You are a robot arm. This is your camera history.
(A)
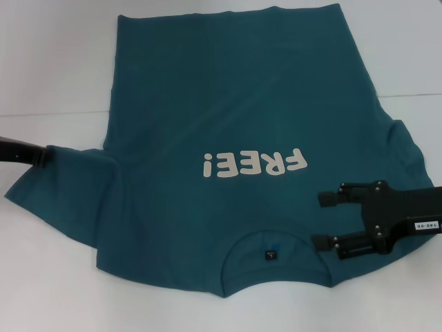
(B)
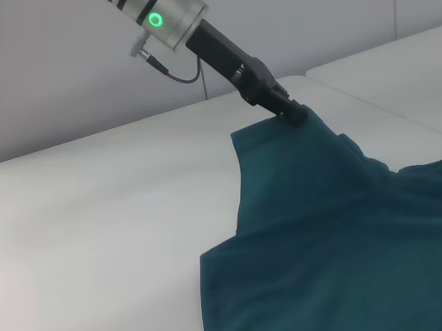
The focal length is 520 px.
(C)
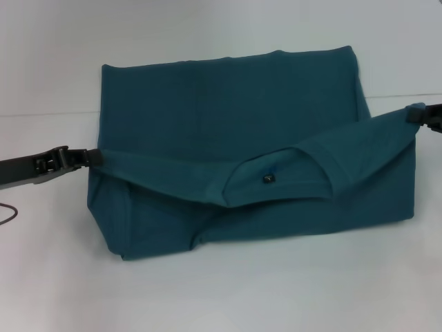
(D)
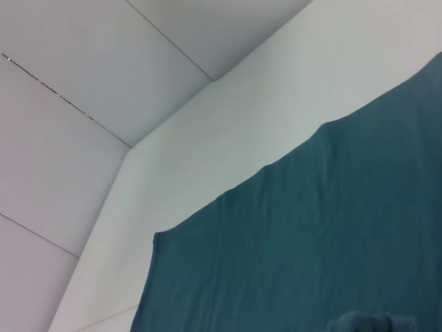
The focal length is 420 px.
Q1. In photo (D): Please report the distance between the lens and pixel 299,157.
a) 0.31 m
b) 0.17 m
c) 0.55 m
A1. c

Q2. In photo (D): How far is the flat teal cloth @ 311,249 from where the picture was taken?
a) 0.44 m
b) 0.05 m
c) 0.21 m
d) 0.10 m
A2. a

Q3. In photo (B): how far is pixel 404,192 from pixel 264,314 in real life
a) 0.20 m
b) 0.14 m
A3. a

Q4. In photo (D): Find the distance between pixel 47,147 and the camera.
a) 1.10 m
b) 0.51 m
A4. a

